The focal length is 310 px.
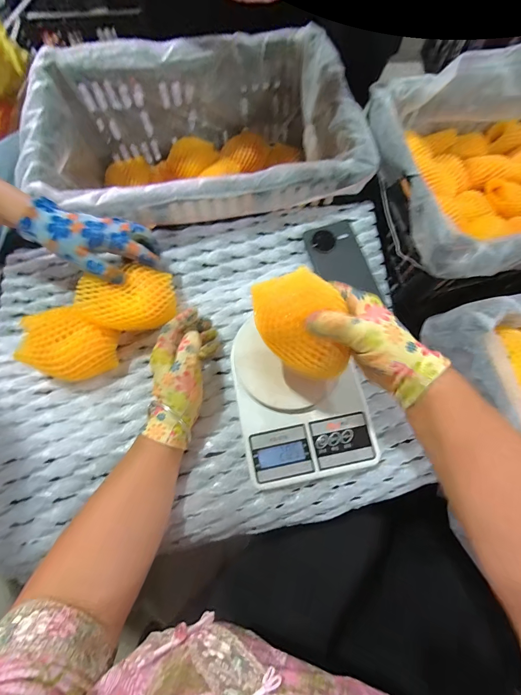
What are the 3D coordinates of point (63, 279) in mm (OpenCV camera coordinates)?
(-291, -100, 457)

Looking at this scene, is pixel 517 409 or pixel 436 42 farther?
pixel 436 42

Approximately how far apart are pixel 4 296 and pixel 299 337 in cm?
44.0

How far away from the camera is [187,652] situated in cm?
22.9

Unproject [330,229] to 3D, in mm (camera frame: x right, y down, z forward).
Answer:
(108, -180, 474)

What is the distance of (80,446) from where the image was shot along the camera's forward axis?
1.232 ft

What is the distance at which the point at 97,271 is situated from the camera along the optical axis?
1.227 feet

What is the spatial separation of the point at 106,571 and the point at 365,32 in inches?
36.15

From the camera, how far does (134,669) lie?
0.715ft

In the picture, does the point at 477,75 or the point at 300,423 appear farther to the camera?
the point at 477,75

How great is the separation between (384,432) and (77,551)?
351 mm

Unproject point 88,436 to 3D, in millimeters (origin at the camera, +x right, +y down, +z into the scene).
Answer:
(-212, 109, 380)

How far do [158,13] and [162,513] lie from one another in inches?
35.50

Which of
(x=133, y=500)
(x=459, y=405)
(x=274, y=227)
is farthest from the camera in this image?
(x=274, y=227)

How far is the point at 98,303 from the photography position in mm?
371

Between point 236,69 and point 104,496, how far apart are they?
71.8cm

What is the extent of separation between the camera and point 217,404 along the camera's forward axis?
1.308ft

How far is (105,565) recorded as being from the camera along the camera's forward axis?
0.290 m

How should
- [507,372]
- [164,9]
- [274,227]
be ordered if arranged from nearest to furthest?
[507,372] < [274,227] < [164,9]

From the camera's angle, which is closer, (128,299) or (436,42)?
(128,299)

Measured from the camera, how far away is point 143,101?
1.967 feet

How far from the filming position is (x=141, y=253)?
1.254ft

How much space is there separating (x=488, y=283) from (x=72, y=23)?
4.668 ft
